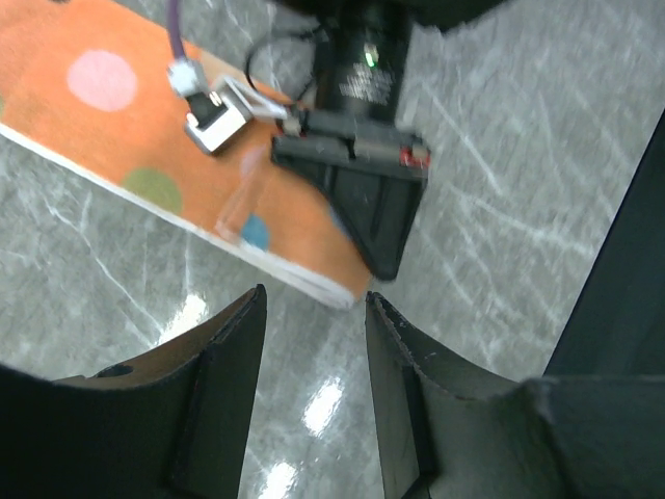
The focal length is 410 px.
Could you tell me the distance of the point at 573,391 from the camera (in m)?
0.033

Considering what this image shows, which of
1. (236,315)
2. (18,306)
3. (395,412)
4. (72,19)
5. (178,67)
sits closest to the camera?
(395,412)

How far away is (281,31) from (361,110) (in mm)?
135

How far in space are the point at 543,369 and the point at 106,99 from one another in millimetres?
396

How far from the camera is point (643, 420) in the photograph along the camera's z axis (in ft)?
0.104

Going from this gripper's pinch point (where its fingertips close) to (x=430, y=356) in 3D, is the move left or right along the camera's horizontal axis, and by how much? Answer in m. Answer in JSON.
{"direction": "right", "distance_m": 0.027}

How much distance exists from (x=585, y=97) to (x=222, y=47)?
327 millimetres

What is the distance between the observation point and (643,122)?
0.382 meters

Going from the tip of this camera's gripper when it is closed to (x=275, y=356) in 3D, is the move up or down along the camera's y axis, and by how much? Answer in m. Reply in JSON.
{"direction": "down", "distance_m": 0.057}

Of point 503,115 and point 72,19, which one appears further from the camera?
point 503,115

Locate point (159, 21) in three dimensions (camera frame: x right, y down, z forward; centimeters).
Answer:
(-13.3, -17.9, 31.2)

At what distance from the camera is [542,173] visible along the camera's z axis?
1.163 feet

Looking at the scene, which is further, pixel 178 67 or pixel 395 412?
pixel 178 67

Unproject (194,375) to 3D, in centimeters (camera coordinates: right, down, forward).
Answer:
(-2.6, 2.3, 7.6)

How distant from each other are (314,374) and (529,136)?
27.5 cm

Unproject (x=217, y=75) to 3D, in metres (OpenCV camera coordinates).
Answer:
(-0.087, -0.135, 0.308)

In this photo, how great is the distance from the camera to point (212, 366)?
0.282 feet

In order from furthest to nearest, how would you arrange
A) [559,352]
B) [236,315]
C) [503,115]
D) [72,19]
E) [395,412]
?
[503,115] > [559,352] > [72,19] > [236,315] > [395,412]

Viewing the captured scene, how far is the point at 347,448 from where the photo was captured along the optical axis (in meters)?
0.294

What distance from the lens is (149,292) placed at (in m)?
0.284

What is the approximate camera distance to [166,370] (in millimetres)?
76

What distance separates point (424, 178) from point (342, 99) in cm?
7.2

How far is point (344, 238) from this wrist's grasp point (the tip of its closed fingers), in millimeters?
147

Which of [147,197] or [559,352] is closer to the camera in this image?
[147,197]

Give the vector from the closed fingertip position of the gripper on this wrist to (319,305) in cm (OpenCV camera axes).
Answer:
(-0.3, 2.2, 15.5)

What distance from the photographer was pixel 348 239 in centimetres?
29.3

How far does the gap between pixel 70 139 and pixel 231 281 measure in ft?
0.494
